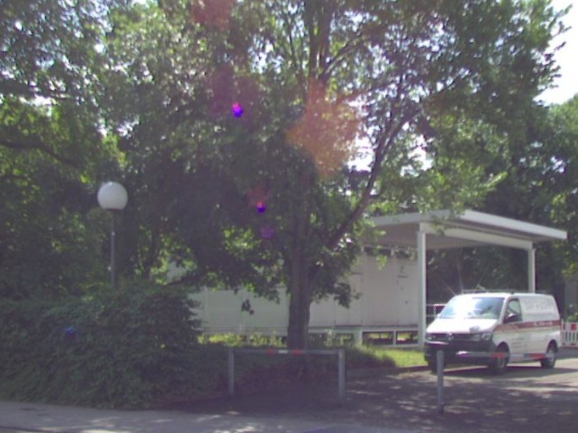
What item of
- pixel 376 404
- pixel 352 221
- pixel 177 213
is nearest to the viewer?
pixel 376 404

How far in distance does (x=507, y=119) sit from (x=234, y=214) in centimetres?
563

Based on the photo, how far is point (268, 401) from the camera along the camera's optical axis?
578 inches

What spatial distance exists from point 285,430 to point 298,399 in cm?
374

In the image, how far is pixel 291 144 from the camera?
537 inches

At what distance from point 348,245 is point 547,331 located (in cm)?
580

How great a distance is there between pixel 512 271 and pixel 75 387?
33.6m

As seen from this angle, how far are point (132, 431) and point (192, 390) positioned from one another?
3.08m

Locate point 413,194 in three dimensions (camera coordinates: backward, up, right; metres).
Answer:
(-19.20, 0.46, 2.79)

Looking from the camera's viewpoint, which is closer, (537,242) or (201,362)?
(201,362)

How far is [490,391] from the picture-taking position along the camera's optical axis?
1564cm

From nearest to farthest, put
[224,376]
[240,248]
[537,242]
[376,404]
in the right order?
[376,404], [224,376], [240,248], [537,242]

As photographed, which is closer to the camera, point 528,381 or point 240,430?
point 240,430

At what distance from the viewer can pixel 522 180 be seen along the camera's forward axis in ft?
140

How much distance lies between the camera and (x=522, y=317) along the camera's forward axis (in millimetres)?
20862

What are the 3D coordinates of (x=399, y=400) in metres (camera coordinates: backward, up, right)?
(-14.30, -3.06, 1.89)

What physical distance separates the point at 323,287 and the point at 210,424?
8.55 metres

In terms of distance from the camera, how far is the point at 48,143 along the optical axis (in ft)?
73.2

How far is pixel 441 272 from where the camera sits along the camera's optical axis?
44.2 meters

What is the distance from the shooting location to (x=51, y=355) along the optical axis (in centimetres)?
1539

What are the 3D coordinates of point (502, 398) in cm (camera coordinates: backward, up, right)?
(-1440, -304, 367)

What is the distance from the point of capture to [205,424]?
11.9 metres

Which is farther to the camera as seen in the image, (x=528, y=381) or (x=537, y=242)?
(x=537, y=242)
